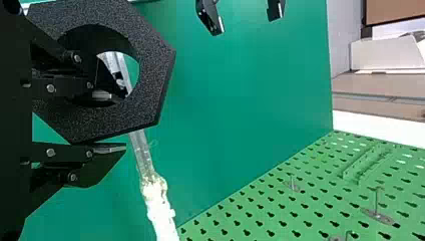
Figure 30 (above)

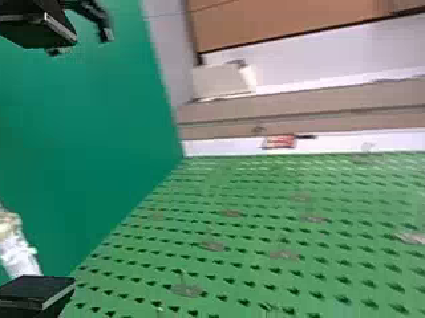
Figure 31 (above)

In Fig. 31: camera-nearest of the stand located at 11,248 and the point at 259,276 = The stand located at 11,248
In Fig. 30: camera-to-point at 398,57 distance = 196.0 centimetres
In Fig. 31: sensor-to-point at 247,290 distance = 64.3 centimetres
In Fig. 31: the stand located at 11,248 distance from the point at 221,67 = 254.8 centimetres
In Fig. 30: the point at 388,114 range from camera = 127.6 centimetres
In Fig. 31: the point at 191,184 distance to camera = 115.9 centimetres
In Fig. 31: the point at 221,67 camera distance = 272.6 centimetres
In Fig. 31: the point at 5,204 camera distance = 69.2 centimetres
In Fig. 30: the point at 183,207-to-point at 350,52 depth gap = 165.2 centimetres
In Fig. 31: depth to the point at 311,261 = 67.6 centimetres
